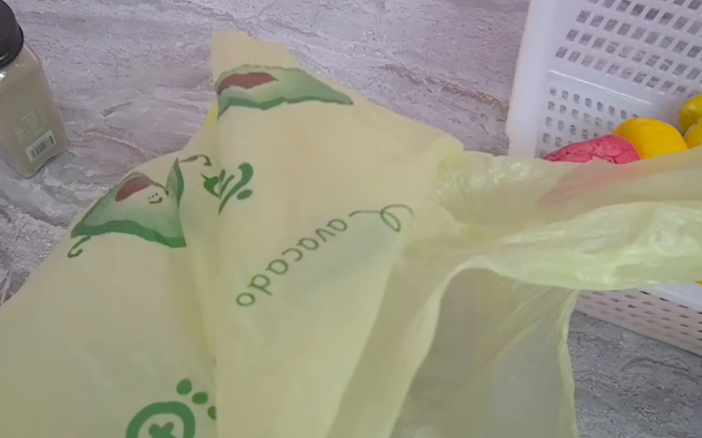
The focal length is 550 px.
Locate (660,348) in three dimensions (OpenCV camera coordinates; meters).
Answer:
(0.206, 0.087, 0.417)

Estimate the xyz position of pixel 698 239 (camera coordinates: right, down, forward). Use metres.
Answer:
(0.089, 0.007, 0.166)

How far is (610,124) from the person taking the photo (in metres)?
0.501

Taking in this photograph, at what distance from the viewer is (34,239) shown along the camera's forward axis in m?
0.340

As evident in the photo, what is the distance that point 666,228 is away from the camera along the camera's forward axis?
165 mm

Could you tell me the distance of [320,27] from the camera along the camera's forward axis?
48.5cm

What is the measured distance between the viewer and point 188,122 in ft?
1.351

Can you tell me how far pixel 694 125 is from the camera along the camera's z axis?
47.7 cm

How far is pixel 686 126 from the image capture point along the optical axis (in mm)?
499

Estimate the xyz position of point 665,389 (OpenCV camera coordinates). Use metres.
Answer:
(0.204, 0.110, 0.402)

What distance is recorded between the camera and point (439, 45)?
503 millimetres

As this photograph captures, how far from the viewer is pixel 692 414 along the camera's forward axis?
39.7 cm
